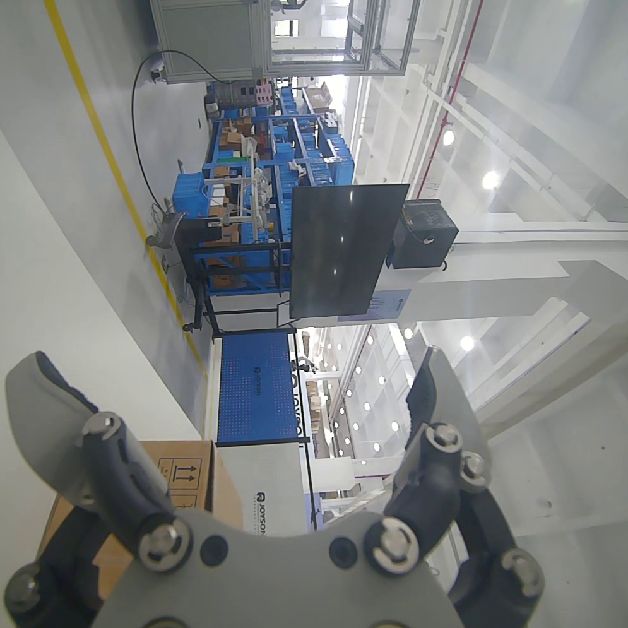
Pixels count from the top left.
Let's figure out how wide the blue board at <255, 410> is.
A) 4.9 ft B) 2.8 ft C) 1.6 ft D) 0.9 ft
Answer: B) 2.8 ft
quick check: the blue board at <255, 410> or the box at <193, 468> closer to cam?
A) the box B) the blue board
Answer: A) the box
